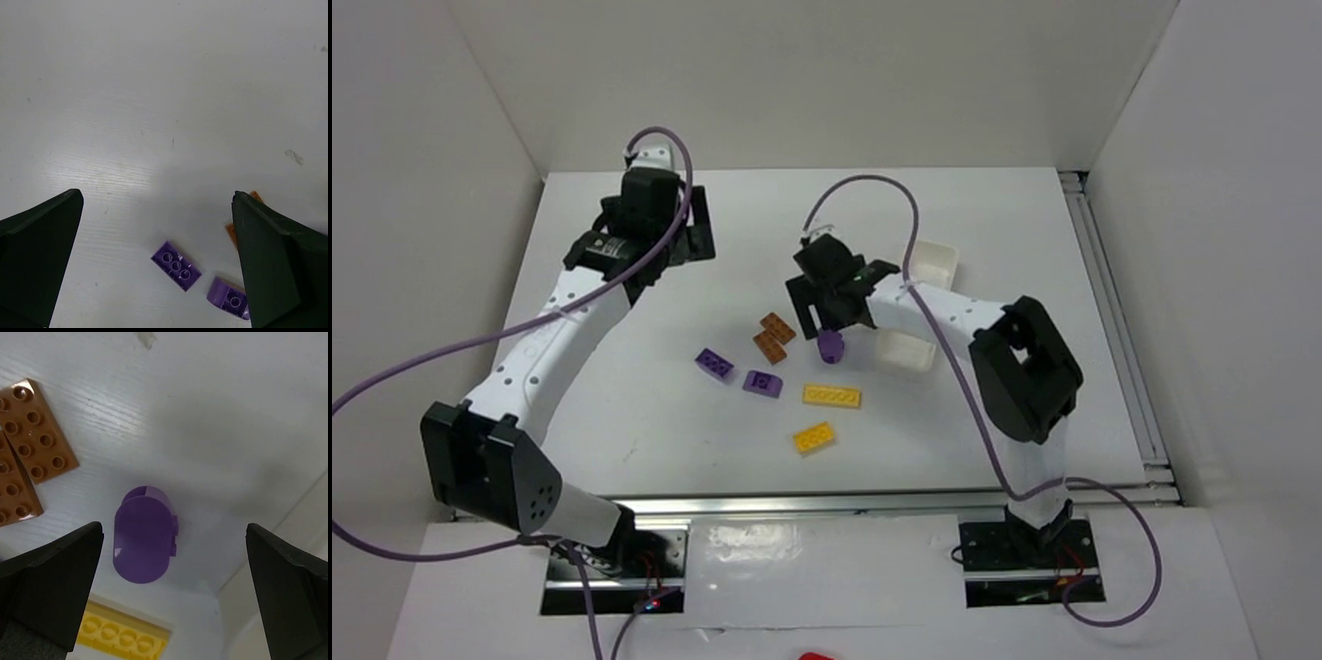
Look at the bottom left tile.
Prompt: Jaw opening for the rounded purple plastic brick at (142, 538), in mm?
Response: 42 millimeters

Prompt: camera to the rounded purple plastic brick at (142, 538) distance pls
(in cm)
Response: 18 centimeters

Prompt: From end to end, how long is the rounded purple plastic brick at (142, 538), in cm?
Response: 7 centimeters

